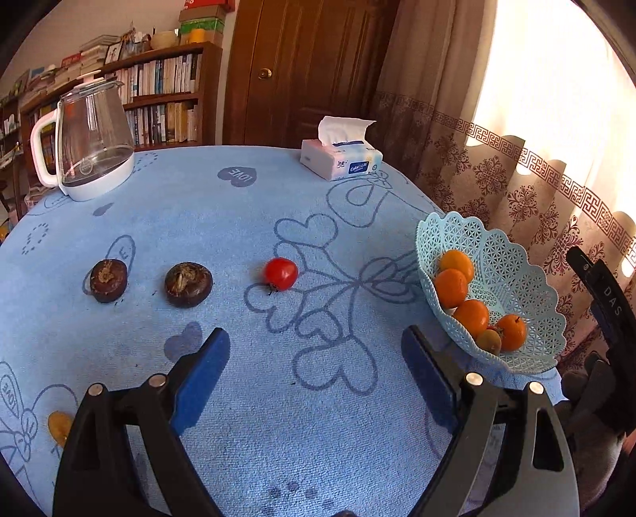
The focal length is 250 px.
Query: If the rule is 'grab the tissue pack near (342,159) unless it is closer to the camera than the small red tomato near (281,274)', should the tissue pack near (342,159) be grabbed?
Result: yes
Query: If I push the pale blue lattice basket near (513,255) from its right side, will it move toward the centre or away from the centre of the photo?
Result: toward the centre
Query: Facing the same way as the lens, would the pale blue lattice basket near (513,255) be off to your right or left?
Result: right
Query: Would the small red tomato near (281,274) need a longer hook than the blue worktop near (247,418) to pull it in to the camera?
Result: yes
